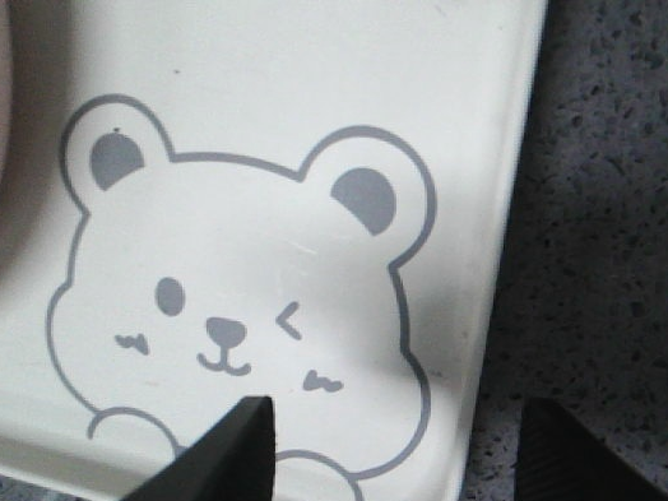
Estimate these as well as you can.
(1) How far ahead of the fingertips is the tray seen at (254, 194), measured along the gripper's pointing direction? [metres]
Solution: 0.059 metres
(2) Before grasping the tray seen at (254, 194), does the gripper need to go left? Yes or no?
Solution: yes
